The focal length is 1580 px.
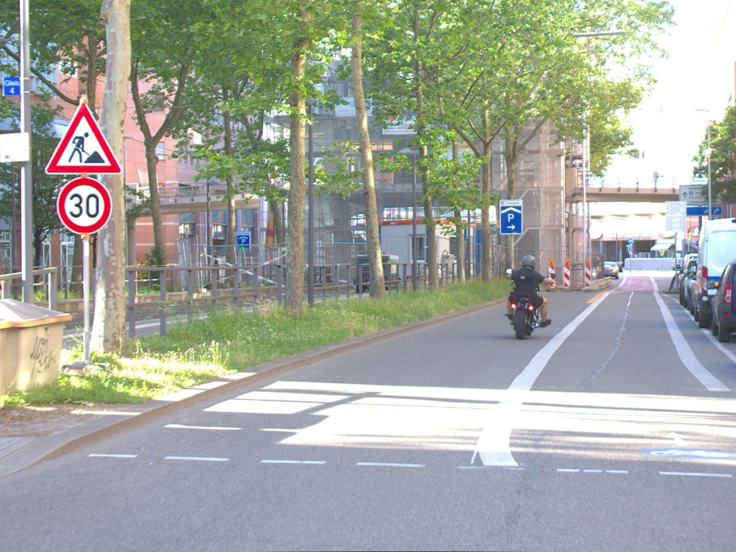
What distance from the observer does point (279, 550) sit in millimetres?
8391

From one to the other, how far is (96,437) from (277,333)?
11729 millimetres

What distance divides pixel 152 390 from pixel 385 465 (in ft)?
16.5

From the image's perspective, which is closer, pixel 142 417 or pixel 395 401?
pixel 142 417

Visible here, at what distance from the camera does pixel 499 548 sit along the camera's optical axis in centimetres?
839

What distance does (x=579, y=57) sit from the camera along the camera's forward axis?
2473 inches

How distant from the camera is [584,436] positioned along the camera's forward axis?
45.3 ft

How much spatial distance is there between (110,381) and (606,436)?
5.19 m

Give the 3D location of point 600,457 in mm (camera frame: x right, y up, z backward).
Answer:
(1813, -1407, -12252)

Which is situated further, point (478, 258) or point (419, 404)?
point (478, 258)

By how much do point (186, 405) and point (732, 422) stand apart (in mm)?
5255

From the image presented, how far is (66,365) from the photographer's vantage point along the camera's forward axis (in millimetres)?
15669

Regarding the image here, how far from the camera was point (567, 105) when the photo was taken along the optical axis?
74.7 meters

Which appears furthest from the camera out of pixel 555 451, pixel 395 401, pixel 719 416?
pixel 395 401

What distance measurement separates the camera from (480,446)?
12867mm

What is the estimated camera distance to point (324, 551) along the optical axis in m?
8.36

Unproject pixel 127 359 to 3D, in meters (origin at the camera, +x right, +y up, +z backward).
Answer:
(-2.82, -0.97, -18.51)

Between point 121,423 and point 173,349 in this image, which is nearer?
point 121,423

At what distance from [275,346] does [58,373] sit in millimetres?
8079

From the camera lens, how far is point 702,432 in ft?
46.7

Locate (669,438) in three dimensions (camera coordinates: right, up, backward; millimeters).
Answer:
(2648, -1419, -13807)

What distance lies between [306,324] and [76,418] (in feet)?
47.2

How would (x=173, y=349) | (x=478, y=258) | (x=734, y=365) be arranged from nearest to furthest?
(x=173, y=349)
(x=734, y=365)
(x=478, y=258)
